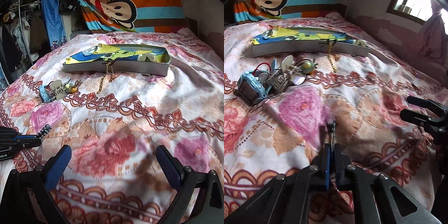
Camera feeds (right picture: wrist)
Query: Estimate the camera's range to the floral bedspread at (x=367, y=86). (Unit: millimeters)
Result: 207 mm from the camera.
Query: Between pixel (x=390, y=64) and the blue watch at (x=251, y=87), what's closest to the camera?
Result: The closer one is the blue watch at (x=251, y=87).
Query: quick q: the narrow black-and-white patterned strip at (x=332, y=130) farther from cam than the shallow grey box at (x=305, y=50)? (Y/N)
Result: N
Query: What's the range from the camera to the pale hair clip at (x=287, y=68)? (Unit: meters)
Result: Roughly 0.142 m from the viewpoint.
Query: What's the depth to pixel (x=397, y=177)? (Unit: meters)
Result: I'd estimate 0.083 m.
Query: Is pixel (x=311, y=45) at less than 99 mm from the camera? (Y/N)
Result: N
